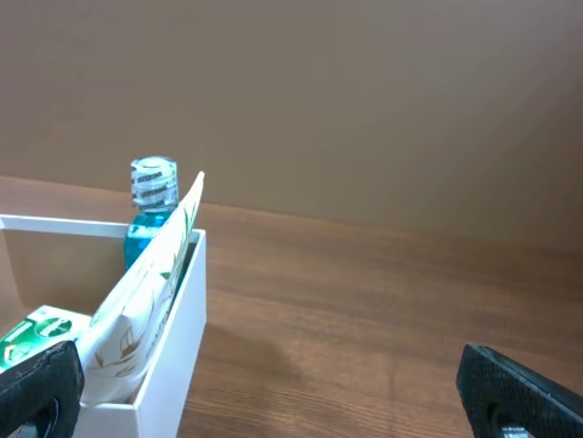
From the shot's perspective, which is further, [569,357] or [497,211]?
[497,211]

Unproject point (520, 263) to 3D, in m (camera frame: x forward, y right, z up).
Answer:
(0.565, 0.325, -0.063)

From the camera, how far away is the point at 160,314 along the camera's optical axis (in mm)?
184

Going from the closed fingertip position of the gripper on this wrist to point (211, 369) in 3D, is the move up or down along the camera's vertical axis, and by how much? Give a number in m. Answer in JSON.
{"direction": "down", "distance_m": 0.095}

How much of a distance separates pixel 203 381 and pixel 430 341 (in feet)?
0.740

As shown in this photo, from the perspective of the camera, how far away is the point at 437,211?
0.612 m

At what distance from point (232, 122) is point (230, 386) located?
393 millimetres

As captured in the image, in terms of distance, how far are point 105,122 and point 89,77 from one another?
7.0 cm

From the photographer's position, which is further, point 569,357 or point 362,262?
point 362,262

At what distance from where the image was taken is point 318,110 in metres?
0.568

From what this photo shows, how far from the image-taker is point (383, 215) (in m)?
0.627

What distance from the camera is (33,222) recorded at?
340 mm

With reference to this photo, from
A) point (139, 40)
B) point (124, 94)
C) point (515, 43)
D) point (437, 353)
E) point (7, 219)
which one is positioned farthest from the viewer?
point (124, 94)

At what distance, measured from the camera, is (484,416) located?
0.087 m

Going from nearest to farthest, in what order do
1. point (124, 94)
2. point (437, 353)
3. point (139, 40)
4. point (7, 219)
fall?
point (7, 219) < point (437, 353) < point (139, 40) < point (124, 94)

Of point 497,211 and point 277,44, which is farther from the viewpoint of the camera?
point 497,211

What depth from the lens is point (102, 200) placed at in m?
0.631

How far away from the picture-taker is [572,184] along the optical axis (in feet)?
1.860

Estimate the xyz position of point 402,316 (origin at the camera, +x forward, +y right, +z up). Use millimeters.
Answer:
(429, 120, -106)

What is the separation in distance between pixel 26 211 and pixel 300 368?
1.584ft

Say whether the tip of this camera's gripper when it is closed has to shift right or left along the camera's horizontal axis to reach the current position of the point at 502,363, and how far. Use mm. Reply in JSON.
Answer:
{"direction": "right", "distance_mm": 46}

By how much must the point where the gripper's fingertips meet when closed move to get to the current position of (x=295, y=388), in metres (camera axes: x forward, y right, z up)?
(0.233, 0.006, -0.106)

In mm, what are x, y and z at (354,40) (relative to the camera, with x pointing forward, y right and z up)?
(520, 82, 235)

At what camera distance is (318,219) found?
63.6 centimetres

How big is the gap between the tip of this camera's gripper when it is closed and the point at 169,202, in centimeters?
21.0

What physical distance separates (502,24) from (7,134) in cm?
77.0

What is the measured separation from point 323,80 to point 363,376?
38.7 cm
